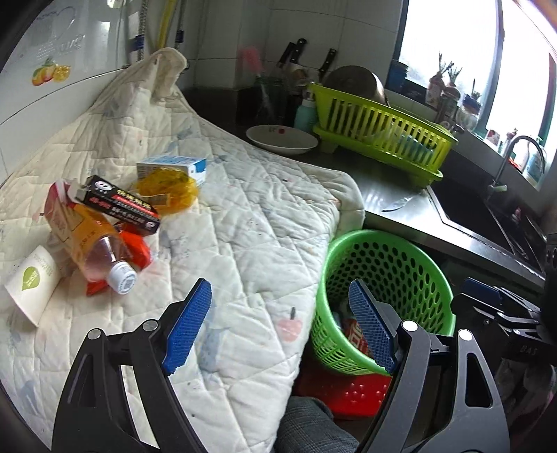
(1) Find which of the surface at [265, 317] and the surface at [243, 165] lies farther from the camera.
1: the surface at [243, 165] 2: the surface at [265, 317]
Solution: 1
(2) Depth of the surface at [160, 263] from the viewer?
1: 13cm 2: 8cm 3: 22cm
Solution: 3
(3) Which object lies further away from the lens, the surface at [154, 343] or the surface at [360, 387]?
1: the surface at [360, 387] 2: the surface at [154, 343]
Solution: 1
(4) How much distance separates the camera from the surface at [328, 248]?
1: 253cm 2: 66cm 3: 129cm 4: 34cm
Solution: 4
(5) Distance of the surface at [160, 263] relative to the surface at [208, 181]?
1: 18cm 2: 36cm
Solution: 1
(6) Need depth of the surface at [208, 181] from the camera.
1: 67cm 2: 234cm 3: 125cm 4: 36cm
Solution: 4
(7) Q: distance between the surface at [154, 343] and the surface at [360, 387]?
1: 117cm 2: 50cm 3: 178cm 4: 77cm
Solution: 2
